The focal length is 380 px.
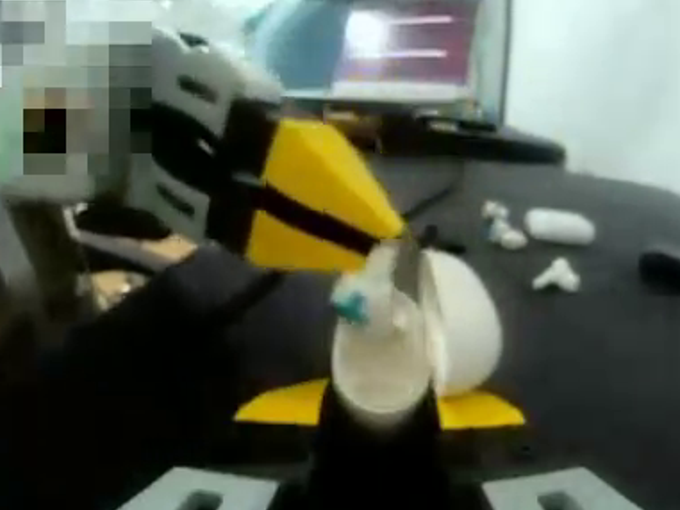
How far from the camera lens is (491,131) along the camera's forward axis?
144.0 centimetres

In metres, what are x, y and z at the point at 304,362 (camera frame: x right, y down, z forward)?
(-0.016, 0.046, 0.155)

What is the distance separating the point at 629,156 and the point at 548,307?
0.900 meters

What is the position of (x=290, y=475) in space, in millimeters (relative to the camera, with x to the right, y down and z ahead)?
(-11, 45, 67)

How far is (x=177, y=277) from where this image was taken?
8.69 inches

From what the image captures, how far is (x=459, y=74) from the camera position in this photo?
2.235ft

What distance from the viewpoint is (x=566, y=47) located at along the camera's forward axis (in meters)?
1.104

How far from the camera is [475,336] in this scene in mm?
96

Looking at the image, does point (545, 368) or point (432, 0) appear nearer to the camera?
point (545, 368)

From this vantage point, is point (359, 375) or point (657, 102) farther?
point (657, 102)

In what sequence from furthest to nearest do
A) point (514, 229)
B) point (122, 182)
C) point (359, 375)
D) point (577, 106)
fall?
point (577, 106), point (514, 229), point (122, 182), point (359, 375)

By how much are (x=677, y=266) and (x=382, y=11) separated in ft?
2.775

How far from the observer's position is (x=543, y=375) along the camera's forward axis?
0.139 metres

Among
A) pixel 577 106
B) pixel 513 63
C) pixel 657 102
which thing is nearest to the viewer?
pixel 657 102

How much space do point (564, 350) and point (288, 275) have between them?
0.160m

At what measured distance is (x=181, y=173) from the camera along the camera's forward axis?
0.143 meters

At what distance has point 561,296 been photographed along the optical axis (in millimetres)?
200

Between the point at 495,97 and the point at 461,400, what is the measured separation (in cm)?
245.9

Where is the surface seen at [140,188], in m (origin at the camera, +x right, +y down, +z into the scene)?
(-0.091, -0.028, 0.153)

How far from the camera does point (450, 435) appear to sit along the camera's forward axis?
79 millimetres

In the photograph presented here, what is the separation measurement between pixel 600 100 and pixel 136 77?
1.236 m

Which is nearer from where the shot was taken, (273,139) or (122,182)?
(273,139)

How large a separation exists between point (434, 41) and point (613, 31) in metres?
0.619
